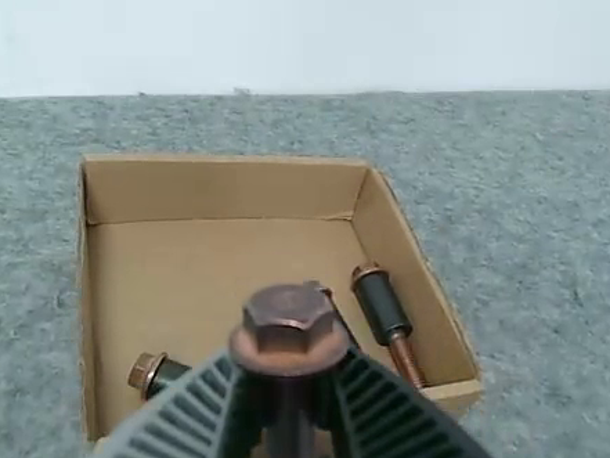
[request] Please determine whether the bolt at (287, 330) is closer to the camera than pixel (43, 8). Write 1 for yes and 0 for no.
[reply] 1
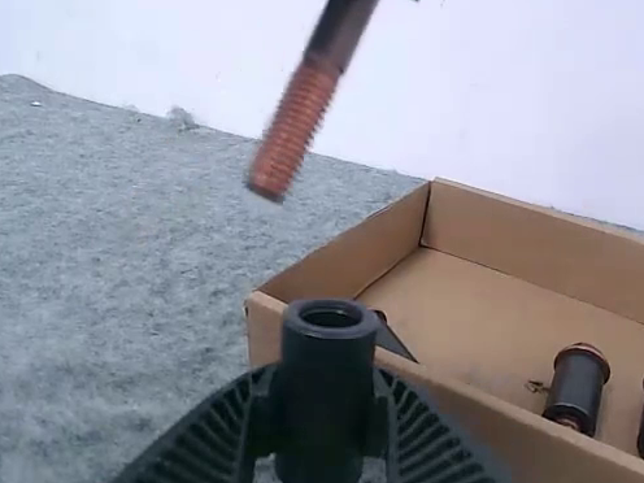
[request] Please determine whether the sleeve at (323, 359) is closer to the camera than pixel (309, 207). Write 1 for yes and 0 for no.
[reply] 1
